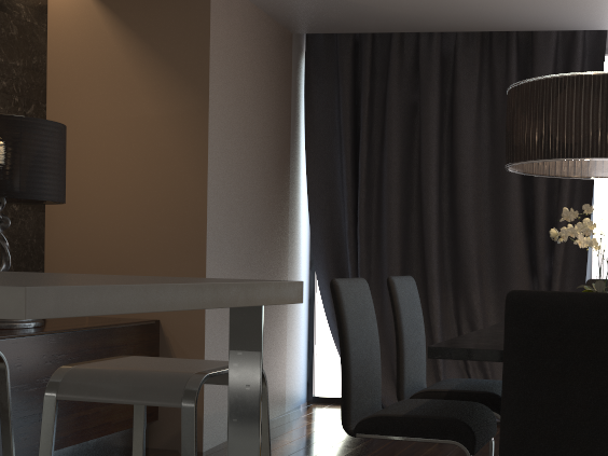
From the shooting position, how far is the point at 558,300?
259cm

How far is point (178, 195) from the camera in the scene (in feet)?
16.9

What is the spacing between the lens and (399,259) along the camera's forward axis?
20.6ft

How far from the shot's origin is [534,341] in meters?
2.64

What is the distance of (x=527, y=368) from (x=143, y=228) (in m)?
2.99

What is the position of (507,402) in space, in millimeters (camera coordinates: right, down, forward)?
(587, 508, 2689)

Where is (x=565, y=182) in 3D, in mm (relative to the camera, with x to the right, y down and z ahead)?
(1701, -302, 6055)

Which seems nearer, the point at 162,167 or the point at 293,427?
the point at 162,167

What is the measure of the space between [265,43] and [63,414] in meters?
2.60

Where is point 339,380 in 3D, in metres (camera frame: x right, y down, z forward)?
(0.25, 1.09, 6.77)

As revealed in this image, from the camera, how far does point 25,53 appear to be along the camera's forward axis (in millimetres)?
5313

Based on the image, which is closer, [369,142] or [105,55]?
[105,55]

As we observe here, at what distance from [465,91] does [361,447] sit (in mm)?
2504

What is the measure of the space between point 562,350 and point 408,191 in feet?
12.6

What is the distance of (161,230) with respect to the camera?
17.0 feet

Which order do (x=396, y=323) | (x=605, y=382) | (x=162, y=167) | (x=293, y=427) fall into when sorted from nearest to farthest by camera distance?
(x=605, y=382), (x=396, y=323), (x=162, y=167), (x=293, y=427)

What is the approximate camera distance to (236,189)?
5.48 m

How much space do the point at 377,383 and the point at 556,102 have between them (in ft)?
4.21

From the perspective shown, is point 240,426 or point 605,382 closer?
point 240,426

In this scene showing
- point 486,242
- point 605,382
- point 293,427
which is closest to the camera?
point 605,382

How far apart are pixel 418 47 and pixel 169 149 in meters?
2.04

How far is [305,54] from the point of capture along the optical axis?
6.63 metres

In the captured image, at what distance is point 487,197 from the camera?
247 inches
